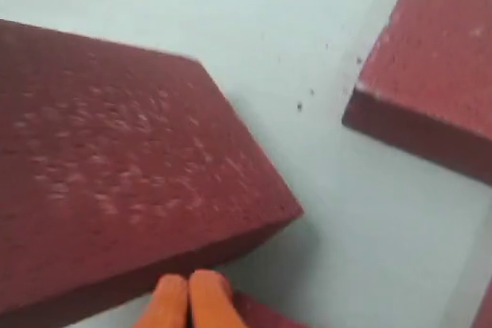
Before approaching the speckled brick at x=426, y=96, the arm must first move 12.0 centimetres to the right and 3.0 centimetres up.
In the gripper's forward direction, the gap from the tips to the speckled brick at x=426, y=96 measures 13.7 centimetres.
